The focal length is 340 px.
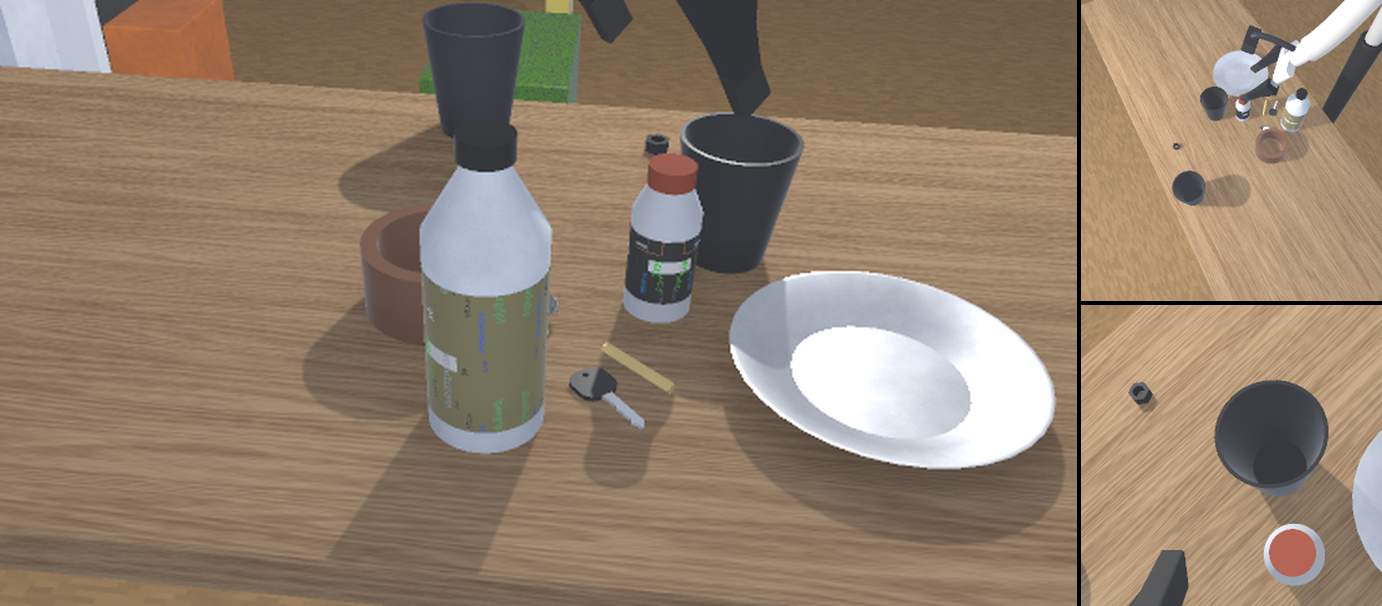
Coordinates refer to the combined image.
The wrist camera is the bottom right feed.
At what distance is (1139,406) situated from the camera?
388mm

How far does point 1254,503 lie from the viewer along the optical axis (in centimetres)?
32.8

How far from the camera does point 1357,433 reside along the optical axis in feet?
1.073

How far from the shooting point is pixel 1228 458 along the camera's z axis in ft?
0.865

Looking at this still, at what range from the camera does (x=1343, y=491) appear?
0.313 metres

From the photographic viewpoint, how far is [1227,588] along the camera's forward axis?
1.011 feet

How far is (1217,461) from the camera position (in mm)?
350

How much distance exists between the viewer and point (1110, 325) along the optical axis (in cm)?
166.9
